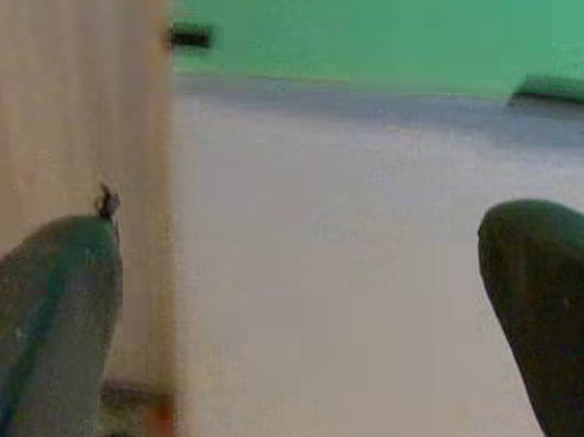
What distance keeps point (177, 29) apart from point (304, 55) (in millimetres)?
100

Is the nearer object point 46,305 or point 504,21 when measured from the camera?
point 46,305

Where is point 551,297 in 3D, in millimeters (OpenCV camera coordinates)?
(33, 10, 84)

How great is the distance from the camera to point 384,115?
19.95 inches

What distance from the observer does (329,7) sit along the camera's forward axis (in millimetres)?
460

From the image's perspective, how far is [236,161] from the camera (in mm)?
543

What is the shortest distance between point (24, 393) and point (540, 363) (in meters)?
0.065

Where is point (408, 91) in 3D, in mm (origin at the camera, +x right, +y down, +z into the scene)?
(89, -97, 492)

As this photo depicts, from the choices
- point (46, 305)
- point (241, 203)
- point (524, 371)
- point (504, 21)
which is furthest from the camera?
point (241, 203)

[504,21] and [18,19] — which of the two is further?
[18,19]

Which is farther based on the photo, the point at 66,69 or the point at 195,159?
the point at 66,69

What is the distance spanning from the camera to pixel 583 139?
0.502 metres

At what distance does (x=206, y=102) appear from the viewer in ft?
1.688

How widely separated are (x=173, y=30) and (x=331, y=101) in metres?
0.135

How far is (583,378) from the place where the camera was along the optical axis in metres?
0.078

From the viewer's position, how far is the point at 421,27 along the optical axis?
46.3cm

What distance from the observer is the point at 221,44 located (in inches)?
18.94

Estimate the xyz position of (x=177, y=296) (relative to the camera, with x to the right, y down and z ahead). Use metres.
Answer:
(-0.116, 0.079, 0.642)

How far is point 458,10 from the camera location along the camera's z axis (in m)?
0.454

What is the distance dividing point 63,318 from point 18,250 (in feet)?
0.049

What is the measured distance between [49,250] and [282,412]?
0.673m

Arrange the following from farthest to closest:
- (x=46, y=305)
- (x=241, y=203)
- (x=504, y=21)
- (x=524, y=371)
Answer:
(x=241, y=203)
(x=504, y=21)
(x=524, y=371)
(x=46, y=305)

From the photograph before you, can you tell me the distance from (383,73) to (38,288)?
0.441m
